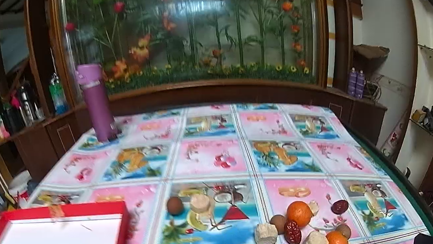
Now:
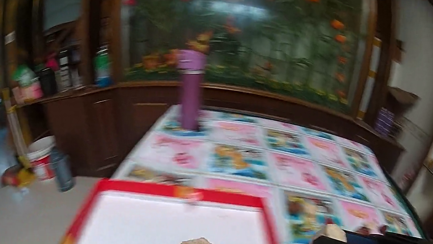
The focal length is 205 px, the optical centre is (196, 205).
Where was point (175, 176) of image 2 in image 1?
[69, 194]
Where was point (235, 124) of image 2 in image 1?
[157, 121]
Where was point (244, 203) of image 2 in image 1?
[108, 211]
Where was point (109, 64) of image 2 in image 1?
[61, 90]
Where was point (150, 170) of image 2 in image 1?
[52, 193]
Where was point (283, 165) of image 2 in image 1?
[193, 153]
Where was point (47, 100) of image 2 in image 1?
[15, 137]
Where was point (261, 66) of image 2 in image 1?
[210, 55]
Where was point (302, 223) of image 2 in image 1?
[185, 223]
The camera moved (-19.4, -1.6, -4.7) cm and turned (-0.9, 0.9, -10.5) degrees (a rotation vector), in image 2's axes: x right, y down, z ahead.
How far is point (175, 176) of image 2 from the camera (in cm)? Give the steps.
In image 1: (69, 194)
Lens distortion: too large to triangulate
Depth ≈ 37.1 cm
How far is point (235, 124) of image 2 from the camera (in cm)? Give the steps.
In image 1: (157, 121)
Lens distortion: too large to triangulate
Depth ≈ 57.5 cm
